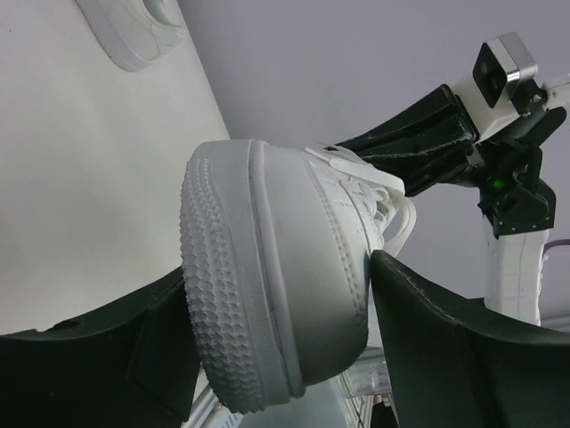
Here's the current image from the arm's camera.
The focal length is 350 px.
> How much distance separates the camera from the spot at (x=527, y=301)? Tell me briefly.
About 449 millimeters.
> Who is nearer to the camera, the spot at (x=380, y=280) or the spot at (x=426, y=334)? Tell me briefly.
The spot at (x=426, y=334) is closer.
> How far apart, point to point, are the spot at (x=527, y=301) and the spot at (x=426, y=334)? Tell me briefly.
Looks like 468 millimeters.
